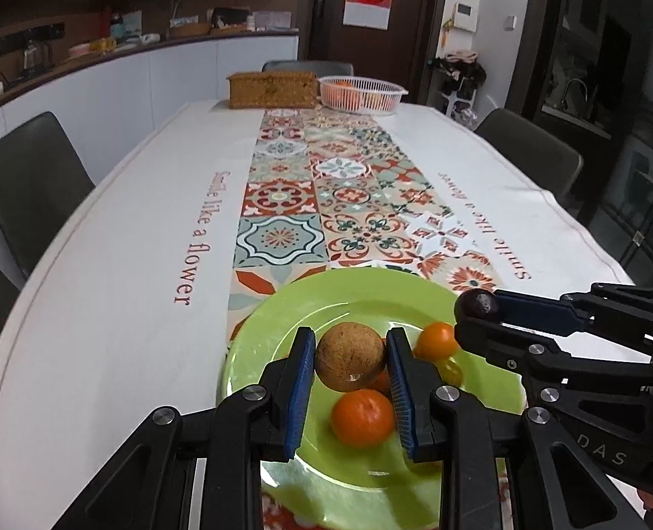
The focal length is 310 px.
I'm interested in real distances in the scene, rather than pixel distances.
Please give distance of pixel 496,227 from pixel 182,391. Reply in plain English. The straight-line distance between pixel 496,227 and pixel 182,391 is 0.432 m.
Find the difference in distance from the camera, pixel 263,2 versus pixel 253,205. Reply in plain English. The distance from the camera to pixel 263,2 exceeds that to pixel 253,205 by 0.966 m.
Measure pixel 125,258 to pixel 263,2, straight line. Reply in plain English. Pixel 125,258 and pixel 263,2 are 1.937 m apart.
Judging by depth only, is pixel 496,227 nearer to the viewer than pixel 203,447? Nope.
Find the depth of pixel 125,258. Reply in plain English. Pixel 125,258 lies at roughly 0.303 m from the camera.
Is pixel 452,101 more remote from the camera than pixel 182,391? Yep.
